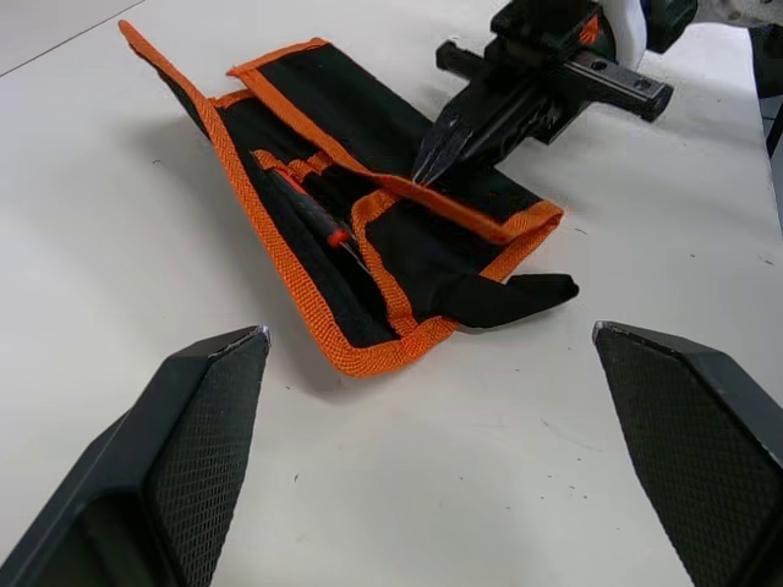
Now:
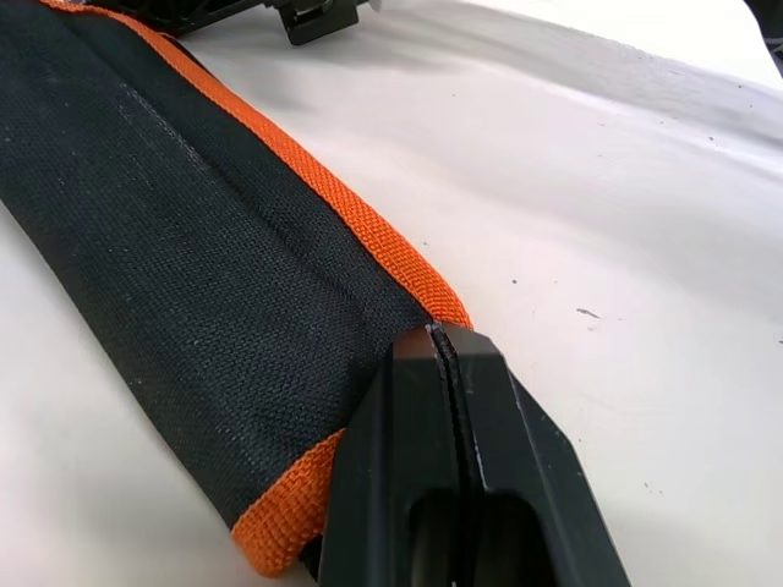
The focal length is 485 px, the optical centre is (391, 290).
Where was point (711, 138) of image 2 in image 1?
[684, 141]
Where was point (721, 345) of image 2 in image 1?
[656, 256]
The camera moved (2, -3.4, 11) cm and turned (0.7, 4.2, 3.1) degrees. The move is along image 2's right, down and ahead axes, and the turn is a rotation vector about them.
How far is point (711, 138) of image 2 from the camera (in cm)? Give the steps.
In image 1: (684, 141)
Lens distortion: small
Without the rotation = (684, 141) rotated by (-0.7, -4.2, -3.1) degrees = (629, 139)
Shift in x = 629 - 711 = -82 px
Pixels from centre = 629 - 391 = 238 px
Depth = (focal length * move right - pixels from centre * move ahead) / shift = (485 * 2 - 238 * 11) / (-82) = (970 - 2618) / (-82) = -1648 / (-82) = 20.1 cm
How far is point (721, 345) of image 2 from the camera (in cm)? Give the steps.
In image 1: (656, 256)
Lens distortion: small
Without the rotation = (656, 256) rotated by (-0.7, -4.2, -3.1) degrees = (609, 250)
Shift in x = 609 - 721 = -112 px
Pixels from centre = 609 - 391 = 218 px
Depth = (focal length * move right - pixels from centre * move ahead) / shift = (485 * 2 - 218 * 11) / (-112) = (970 - 2398) / (-112) = -1428 / (-112) = 12.8 cm
